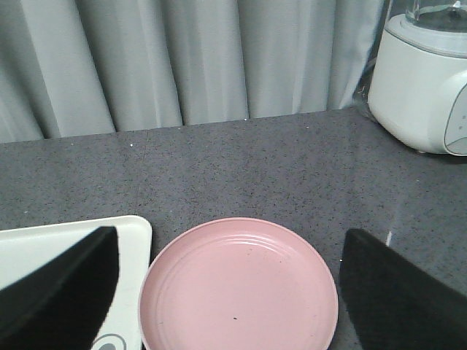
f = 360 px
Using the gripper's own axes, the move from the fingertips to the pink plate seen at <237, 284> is 0.8 cm right, 19.6 cm down and 22.4 cm forward.
